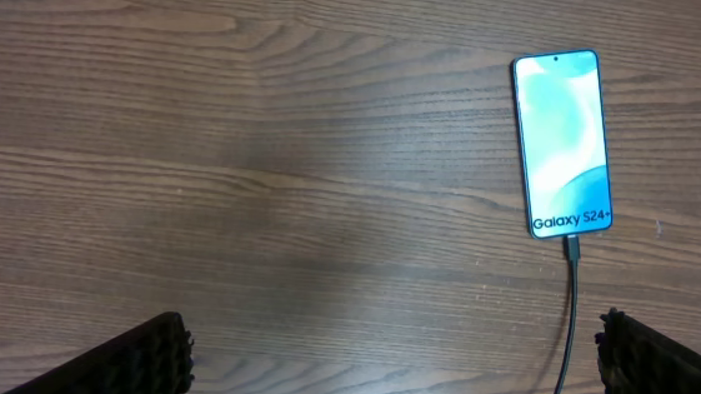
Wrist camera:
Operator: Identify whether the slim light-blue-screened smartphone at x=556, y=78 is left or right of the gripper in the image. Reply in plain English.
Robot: Hmm, right.
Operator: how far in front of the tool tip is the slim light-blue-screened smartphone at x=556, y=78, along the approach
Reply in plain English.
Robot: 0.281 metres forward.
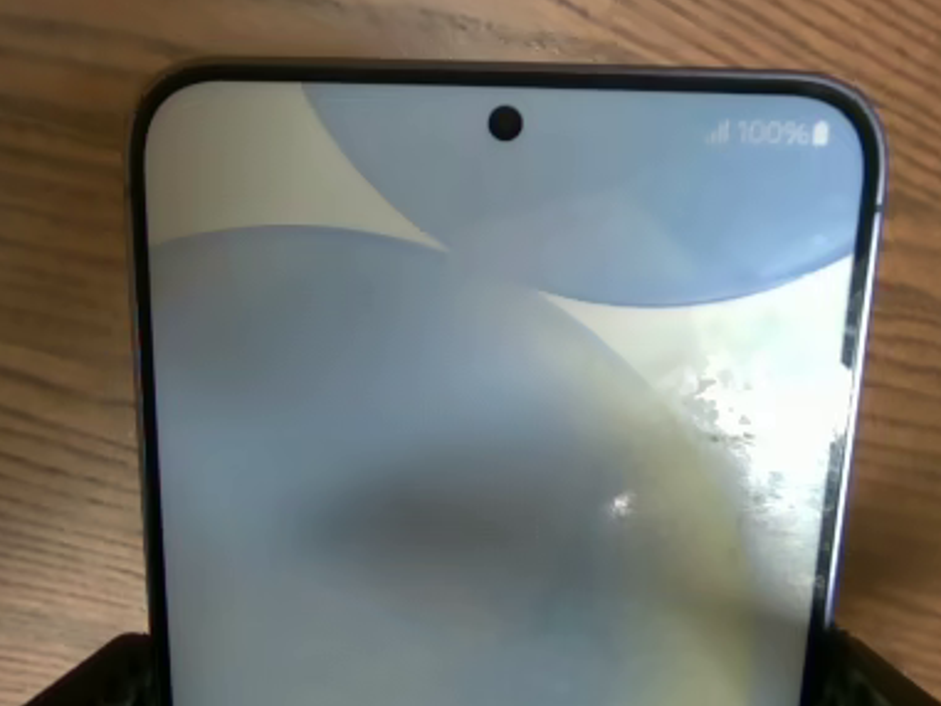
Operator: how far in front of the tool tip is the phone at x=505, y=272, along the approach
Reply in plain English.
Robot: 0.008 metres forward.
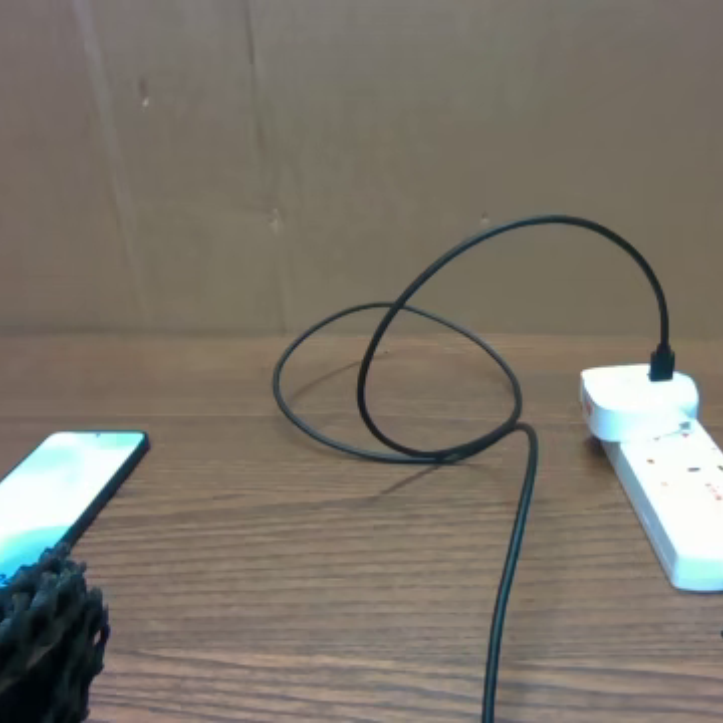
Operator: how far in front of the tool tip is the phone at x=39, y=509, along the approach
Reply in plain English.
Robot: 0.243 metres forward.
